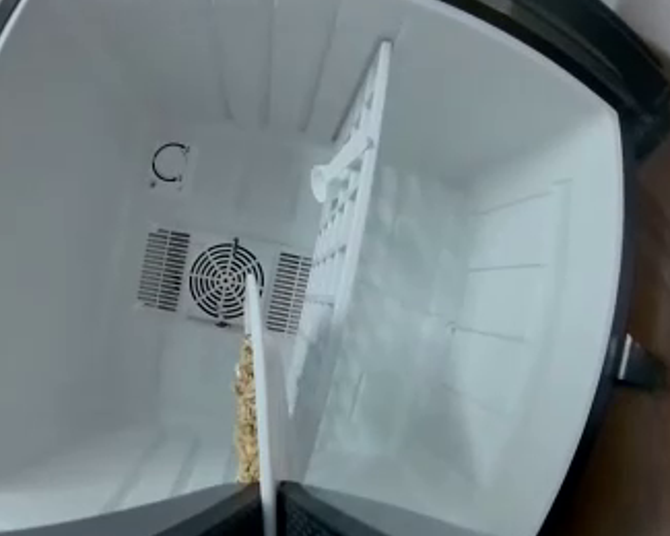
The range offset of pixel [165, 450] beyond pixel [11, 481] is 13 centimetres.
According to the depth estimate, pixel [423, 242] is 38 centimetres from the camera.
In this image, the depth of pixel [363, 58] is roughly 22 centimetres.
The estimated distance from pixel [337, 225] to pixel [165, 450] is 26 centimetres.
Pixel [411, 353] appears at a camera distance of 36 centimetres.
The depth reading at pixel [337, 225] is 24 centimetres.
